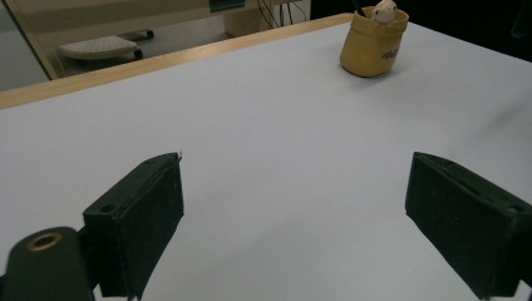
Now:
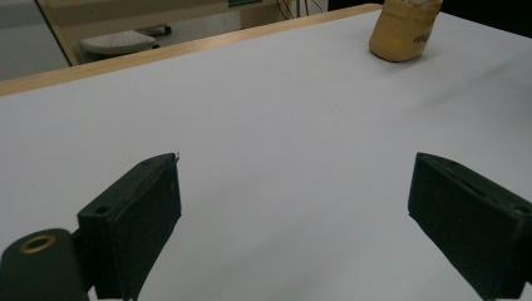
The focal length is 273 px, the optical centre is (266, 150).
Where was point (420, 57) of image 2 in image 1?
[390, 71]
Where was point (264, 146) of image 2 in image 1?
[229, 170]
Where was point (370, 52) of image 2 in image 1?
[341, 66]
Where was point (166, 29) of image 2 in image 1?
[148, 33]
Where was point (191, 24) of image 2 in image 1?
[174, 28]
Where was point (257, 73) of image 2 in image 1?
[228, 90]
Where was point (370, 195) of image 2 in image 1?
[332, 220]
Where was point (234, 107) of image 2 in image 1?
[201, 128]
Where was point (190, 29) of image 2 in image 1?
[173, 33]
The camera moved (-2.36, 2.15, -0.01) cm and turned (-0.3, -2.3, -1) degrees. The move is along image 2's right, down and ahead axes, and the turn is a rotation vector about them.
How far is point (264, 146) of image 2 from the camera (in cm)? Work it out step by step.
Same point in image 1: (229, 170)
Lens distortion: small
With the camera's turn undone = (229, 170) rotated by (0.3, 2.3, 1) degrees = (240, 168)
Parallax in x = 240 − 264 = -24 px
Pixels from centre = 240 − 266 = -26 px
Depth = (focal length × move right − pixels from centre × move ahead) / parallax = (273 × (-2.36) − (-26) × (-0.01)) / (-24) = (-644.28 − 0.26) / (-24) = -644.54 / (-24) = 26.9 cm
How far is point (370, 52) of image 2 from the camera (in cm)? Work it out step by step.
Same point in image 1: (341, 66)
Lens distortion: small
With the camera's turn undone = (341, 66) rotated by (0.3, 2.3, 1) degrees = (355, 65)
Parallax in x = 355 − 370 = -15 px
Pixels from centre = 355 − 266 = 89 px
Depth = (focal length × move right − pixels from centre × move ahead) / parallax = (273 × (-2.36) − 89 × (-0.01)) / (-15) = (-644.28 − (-0.89)) / (-15) = -643.39 / (-15) = 42.9 cm
